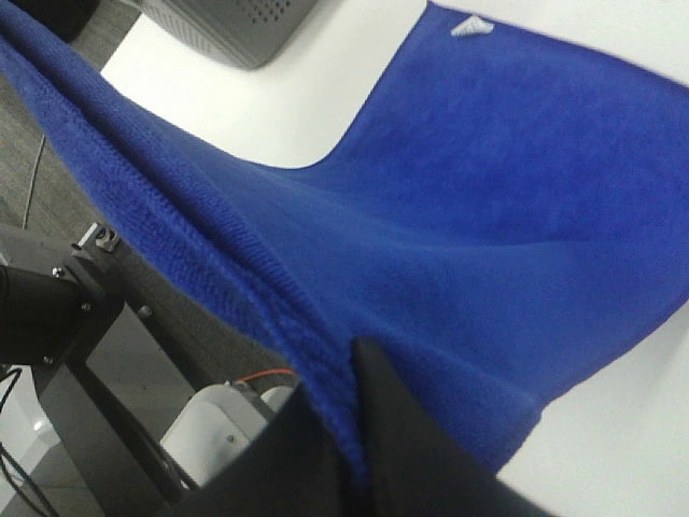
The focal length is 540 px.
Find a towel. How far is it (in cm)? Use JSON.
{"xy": [484, 214], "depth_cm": 45.6}
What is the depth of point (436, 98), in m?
0.51
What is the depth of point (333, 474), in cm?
7.0
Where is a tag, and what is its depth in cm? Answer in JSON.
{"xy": [472, 28], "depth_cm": 51.7}
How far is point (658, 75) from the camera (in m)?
0.43
